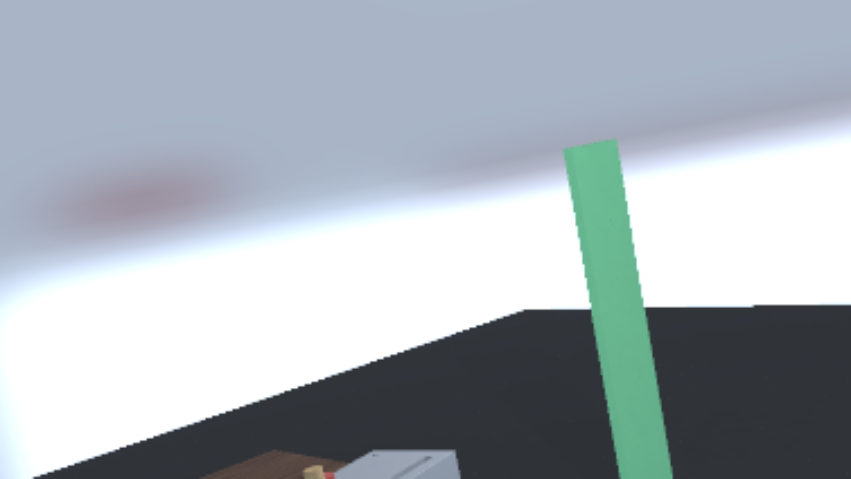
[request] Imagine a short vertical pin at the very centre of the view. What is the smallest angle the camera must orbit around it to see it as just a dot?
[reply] 86°.
